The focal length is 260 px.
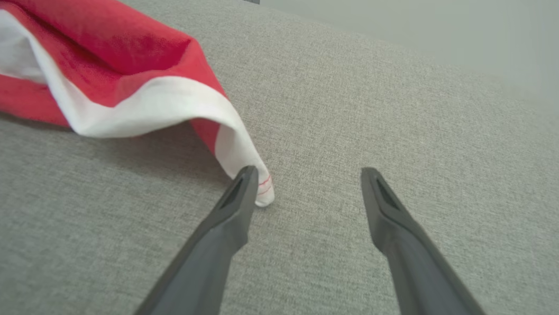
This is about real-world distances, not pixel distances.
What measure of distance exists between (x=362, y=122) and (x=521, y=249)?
12.6 centimetres

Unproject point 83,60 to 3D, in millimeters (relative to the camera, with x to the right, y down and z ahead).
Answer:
(-104, -51, 142)

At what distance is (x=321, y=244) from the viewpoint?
0.13 m

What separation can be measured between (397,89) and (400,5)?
42.0cm

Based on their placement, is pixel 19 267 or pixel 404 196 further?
pixel 404 196

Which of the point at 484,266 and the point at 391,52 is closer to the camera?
the point at 484,266

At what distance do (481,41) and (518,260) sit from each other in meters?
0.59

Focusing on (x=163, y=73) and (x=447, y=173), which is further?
(x=447, y=173)

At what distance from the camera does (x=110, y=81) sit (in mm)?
139

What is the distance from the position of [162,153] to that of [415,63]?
26.4cm

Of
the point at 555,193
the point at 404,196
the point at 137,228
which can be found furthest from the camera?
the point at 555,193

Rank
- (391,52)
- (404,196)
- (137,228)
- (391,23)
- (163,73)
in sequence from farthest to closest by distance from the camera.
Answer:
1. (391,23)
2. (391,52)
3. (404,196)
4. (137,228)
5. (163,73)

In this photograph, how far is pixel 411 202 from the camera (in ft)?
0.50

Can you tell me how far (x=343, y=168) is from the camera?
159 mm

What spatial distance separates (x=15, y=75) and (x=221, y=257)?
160 mm

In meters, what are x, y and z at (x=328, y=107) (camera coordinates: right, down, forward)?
(0.037, -0.038, 0.193)

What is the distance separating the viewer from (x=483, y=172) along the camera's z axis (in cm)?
17.7

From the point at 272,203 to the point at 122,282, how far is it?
2.82 inches

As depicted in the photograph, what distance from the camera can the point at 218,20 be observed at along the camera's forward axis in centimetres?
25.4

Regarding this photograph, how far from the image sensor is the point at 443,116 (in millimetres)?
212

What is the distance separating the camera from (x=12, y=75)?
0.14m

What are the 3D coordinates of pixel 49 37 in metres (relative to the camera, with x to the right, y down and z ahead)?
(-0.119, -0.062, 0.139)

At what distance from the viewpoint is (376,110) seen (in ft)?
0.66
